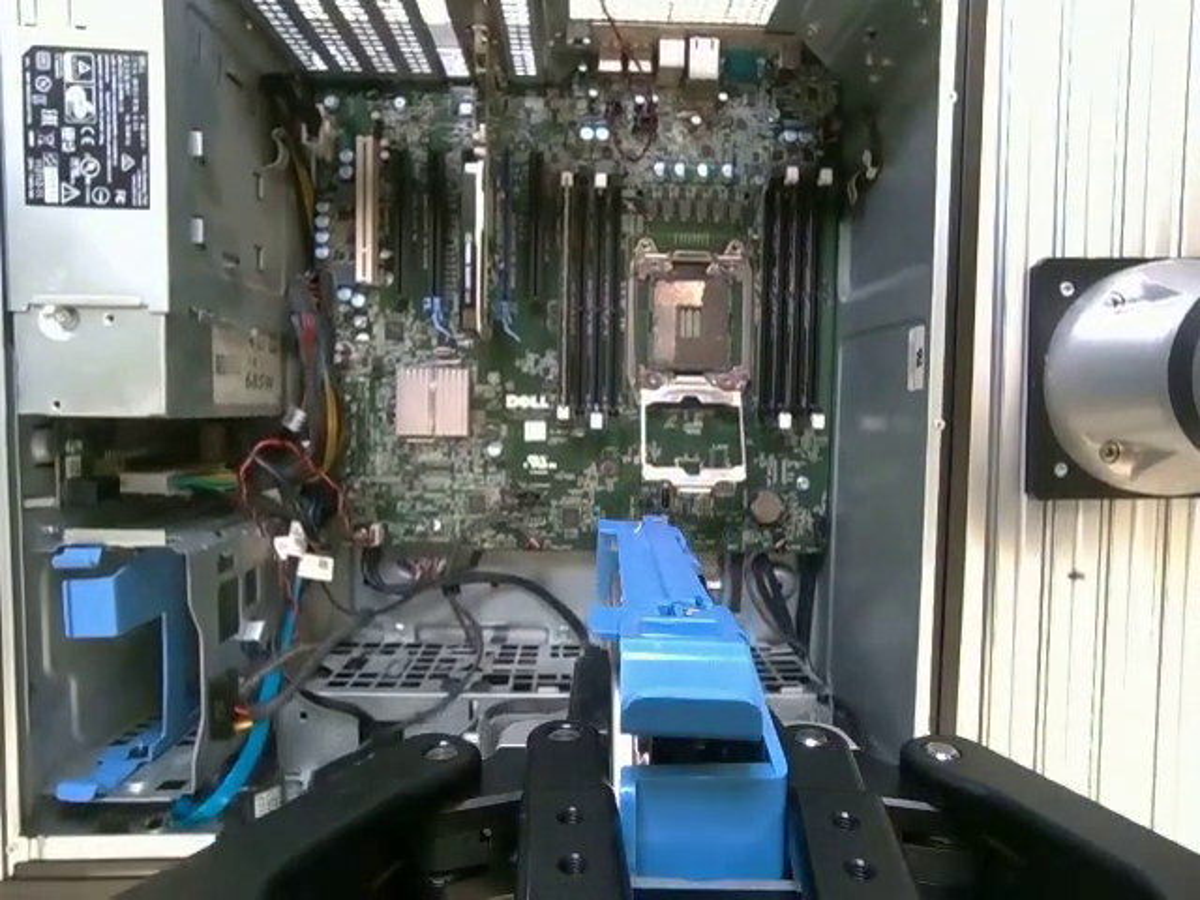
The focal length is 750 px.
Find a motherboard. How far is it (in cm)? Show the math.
Pixel: (582, 270)
Edges: (336, 305), (833, 305)
Span in the image = 833 − 336 = 497 px
Real span ≈ 30.8 cm
Depth = focal length × real span / span in the image = 750 × 30.8 / 497 = 46.5 cm
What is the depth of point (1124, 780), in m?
0.524
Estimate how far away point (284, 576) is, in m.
0.412
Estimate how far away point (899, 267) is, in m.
0.380
